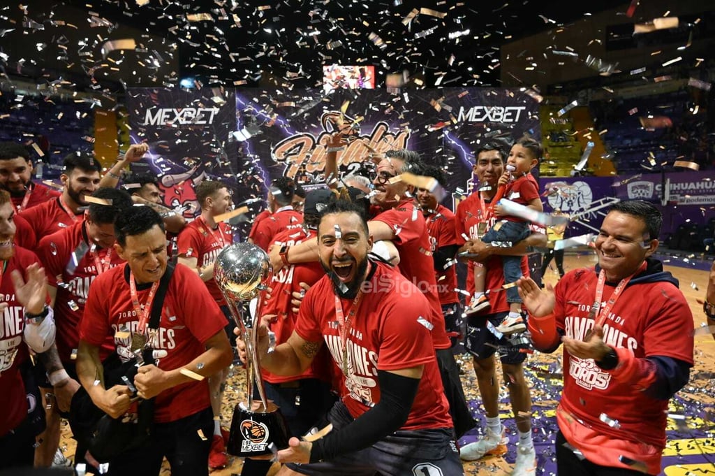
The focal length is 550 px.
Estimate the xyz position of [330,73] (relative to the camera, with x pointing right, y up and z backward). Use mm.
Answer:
(-498, 3038, -10203)

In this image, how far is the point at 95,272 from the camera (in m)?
3.59

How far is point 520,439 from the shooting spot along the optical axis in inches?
153

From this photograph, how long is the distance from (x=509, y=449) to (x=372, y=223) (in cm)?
244

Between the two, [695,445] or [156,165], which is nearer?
[695,445]

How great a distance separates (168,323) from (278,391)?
32.8 inches

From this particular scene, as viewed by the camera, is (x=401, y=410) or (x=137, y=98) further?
(x=137, y=98)

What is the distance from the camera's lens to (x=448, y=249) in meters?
4.98

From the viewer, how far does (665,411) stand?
2389 mm

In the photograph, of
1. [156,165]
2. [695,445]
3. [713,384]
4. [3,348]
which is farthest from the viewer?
[156,165]

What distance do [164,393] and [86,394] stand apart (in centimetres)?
39

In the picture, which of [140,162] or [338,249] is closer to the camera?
[338,249]

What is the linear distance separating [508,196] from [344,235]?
2147mm

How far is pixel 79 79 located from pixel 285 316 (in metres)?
15.6

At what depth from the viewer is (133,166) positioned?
21.2 ft

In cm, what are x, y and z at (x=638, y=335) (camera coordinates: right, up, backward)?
(122, -42, -239)

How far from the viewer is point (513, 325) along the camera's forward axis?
13.2 feet

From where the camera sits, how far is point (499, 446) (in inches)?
171

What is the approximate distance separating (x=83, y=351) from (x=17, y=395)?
511 millimetres

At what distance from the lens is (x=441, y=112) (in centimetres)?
686

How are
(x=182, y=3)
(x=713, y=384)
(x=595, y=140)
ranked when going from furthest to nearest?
(x=595, y=140) > (x=182, y=3) > (x=713, y=384)

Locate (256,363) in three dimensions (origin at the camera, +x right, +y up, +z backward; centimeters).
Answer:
(-45, -56, -248)

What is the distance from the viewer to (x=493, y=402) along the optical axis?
4320 mm
